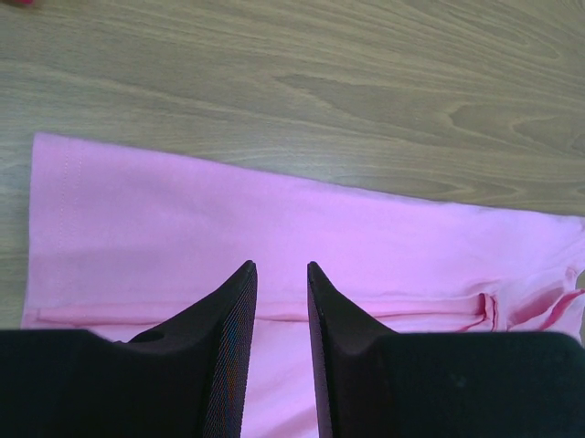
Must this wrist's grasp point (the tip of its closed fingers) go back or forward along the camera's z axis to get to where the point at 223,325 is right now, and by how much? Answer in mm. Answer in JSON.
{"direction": "back", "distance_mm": 67}

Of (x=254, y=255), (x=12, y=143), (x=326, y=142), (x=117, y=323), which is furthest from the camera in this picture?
(x=326, y=142)

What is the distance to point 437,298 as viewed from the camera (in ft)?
1.156

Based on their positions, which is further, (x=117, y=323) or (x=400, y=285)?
(x=400, y=285)

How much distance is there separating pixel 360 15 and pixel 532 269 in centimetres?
34.0

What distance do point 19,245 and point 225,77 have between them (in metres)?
0.160

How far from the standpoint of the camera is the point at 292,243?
0.274 metres

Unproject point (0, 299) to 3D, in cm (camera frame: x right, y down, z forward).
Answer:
(-16.0, 4.2, 19.3)

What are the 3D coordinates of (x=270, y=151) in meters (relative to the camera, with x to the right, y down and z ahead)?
(-0.018, -0.052, 0.262)

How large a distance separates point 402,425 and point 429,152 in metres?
0.343

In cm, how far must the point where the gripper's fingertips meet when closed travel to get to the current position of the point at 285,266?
12.5

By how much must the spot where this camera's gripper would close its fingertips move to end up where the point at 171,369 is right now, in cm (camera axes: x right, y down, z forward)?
(-1.1, 0.1, -10.0)

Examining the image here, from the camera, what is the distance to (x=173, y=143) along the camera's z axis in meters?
0.229

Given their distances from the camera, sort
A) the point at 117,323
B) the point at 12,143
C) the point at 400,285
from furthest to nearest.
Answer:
the point at 400,285, the point at 117,323, the point at 12,143

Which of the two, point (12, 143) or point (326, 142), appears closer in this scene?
point (12, 143)

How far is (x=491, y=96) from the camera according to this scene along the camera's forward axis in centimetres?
38.0

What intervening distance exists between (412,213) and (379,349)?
1.017 ft

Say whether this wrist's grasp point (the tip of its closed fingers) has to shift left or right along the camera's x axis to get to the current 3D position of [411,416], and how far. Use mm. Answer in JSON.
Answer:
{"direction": "right", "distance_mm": 16}

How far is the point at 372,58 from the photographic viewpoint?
301mm

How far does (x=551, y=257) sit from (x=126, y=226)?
18.35 inches

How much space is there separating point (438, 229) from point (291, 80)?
19.7cm

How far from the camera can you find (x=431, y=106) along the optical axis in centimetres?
33.8

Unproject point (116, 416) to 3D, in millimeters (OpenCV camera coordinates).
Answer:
(-21, 23, 41)

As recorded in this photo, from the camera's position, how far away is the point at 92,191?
206 mm

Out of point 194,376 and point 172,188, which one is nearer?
point 194,376

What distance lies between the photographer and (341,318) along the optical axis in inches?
3.39

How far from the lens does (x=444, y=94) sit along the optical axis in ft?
1.133
